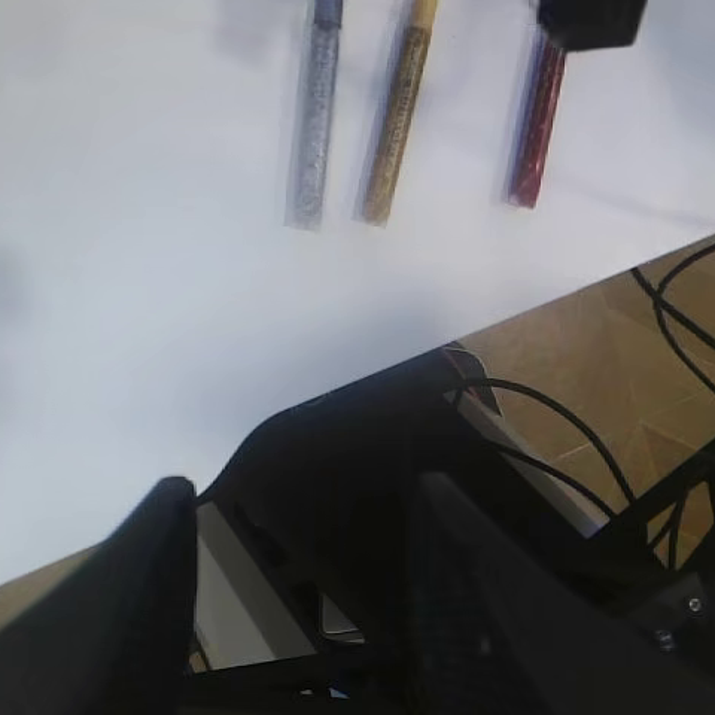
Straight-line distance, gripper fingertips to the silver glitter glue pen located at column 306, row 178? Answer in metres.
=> 0.258
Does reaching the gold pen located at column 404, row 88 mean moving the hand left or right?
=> right
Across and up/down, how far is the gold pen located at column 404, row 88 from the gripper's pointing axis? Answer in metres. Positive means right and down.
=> 0.051, -0.056
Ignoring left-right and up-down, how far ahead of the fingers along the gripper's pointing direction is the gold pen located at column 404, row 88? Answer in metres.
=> 0.279
